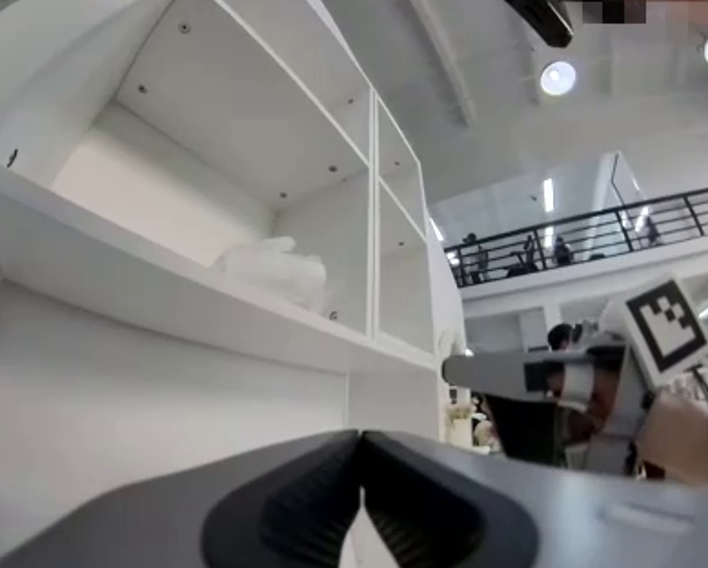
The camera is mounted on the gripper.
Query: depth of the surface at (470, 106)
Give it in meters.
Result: Approximately 4.09 meters
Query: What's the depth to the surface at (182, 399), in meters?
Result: Approximately 0.35 meters
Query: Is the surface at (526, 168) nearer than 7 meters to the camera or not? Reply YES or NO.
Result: YES
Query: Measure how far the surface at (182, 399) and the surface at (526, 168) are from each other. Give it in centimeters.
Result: Approximately 630 centimeters
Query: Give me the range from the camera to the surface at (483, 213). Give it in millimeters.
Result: Approximately 5768 millimeters
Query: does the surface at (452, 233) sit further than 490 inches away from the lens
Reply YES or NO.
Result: NO
